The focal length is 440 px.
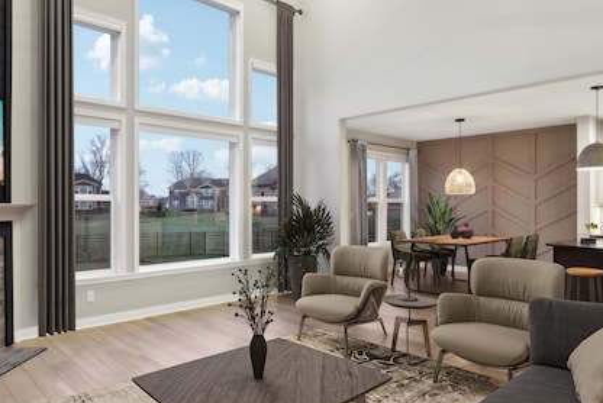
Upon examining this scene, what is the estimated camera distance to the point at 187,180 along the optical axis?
581 centimetres

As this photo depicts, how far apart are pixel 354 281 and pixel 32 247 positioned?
129 inches

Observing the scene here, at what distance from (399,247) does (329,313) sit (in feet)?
11.7

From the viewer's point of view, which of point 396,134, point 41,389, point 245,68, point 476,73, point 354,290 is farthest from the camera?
point 396,134

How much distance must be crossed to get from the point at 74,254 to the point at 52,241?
0.96ft

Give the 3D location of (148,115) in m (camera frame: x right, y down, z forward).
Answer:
(-1.85, -1.04, 5.30)

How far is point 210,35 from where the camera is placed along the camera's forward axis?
20.3 ft

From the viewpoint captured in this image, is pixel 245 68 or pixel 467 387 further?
pixel 245 68

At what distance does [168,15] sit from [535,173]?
21.2ft

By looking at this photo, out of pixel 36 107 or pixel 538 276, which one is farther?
pixel 36 107

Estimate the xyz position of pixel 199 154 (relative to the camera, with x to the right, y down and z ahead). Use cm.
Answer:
(-139, -63, 594)

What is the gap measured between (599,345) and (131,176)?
184 inches

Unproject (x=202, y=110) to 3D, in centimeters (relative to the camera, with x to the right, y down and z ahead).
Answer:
(-134, -121, 592)

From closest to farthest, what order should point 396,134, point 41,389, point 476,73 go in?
point 41,389
point 476,73
point 396,134

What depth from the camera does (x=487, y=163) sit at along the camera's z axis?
332 inches

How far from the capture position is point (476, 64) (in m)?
5.11

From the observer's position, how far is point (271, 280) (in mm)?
6468

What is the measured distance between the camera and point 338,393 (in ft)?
7.26

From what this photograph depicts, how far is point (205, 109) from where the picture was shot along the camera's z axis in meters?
5.97

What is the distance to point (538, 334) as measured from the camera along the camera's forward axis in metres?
2.41

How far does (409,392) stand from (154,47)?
4851mm

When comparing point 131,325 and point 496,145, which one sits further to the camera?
point 496,145

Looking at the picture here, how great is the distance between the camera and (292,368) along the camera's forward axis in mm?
2534
